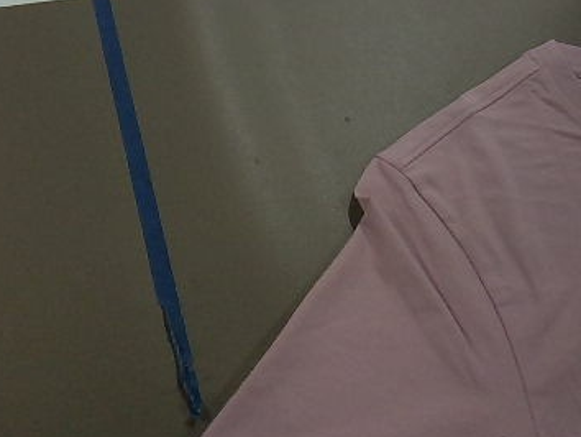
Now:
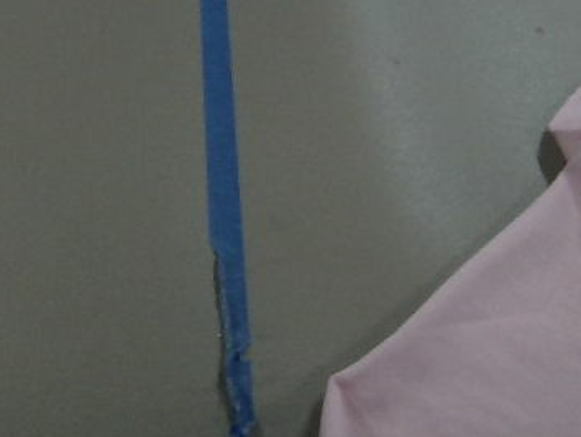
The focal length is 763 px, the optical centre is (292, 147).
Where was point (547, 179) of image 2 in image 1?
[352, 229]
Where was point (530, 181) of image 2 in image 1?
[346, 230]
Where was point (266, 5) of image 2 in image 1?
[167, 130]
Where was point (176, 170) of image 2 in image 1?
[128, 260]
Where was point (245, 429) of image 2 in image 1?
[198, 410]
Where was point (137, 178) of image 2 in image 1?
[105, 269]
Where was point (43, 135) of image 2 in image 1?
[39, 250]
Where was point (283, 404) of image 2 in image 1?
[215, 393]
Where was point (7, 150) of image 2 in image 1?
[18, 264]
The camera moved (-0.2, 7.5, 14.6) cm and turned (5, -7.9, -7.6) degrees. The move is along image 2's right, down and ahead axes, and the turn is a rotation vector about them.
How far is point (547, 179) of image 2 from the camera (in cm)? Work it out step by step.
Same point in image 1: (352, 229)
Lens distortion: small
Without the rotation = (352, 229) rotated by (-5, 7.9, 7.6) degrees = (445, 314)
Shift in y = 314 − 179 = 135 px
Pixels from centre = 314 − 147 = 167 px
Depth = (focal length × move down − pixels from centre × move ahead) ÷ shift = (763 × 7.5 − 167 × 14.6) ÷ 135 = (5722.5 − 2438.2) ÷ 135 = 3284.3 ÷ 135 = 24.3 cm
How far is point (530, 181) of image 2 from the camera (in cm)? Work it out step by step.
Same point in image 1: (346, 230)
Lens distortion: small
Without the rotation = (346, 230) rotated by (-5, 7.9, 7.6) degrees = (438, 314)
Shift in y = 314 − 181 = 133 px
Pixels from centre = 314 − 147 = 167 px
Depth = (focal length × move down − pixels from centre × move ahead) ÷ shift = (763 × 7.5 − 167 × 14.6) ÷ 133 = (5722.5 − 2438.2) ÷ 133 = 3284.3 ÷ 133 = 24.7 cm
